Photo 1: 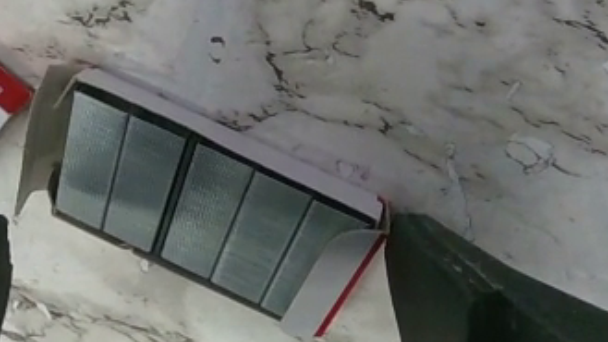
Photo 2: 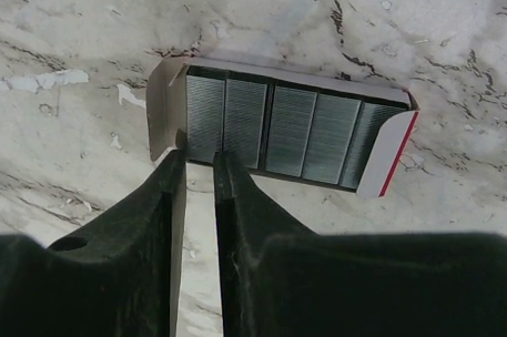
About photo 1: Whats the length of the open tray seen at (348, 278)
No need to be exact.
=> Estimated 8 centimetres.
